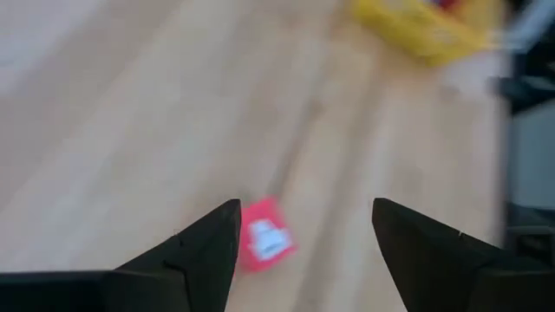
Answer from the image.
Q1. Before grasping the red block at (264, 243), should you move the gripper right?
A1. no

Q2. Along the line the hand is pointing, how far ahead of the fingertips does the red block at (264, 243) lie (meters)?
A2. 0.046 m

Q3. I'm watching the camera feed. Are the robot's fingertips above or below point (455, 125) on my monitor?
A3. below

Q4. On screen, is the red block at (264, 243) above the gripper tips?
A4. no

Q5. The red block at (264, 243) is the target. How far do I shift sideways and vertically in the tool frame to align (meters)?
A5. 0.020 m to the left and 0.051 m down

